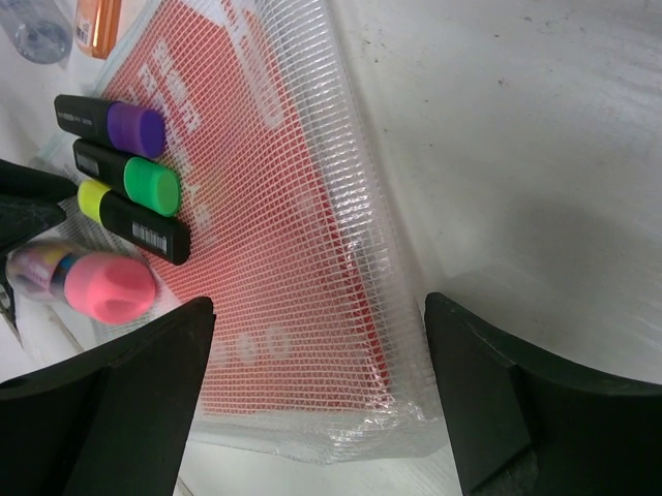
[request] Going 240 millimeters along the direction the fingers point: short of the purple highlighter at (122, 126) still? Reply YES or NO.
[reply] NO
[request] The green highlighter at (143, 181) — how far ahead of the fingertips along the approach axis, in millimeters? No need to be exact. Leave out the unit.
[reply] 89
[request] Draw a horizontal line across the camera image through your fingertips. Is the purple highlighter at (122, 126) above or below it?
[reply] above
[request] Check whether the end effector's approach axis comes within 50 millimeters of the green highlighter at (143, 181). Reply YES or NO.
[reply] NO
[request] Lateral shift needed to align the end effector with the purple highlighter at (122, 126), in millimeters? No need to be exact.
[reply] left by 107
